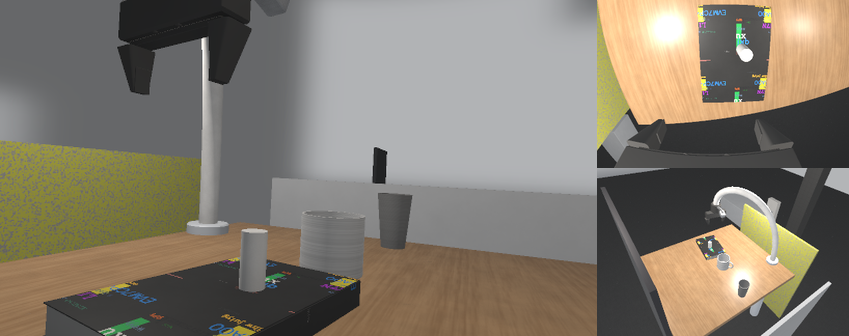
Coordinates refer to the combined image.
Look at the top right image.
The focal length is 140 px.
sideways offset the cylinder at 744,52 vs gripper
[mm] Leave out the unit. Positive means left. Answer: -59
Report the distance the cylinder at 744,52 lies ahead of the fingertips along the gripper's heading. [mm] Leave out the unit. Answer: 130
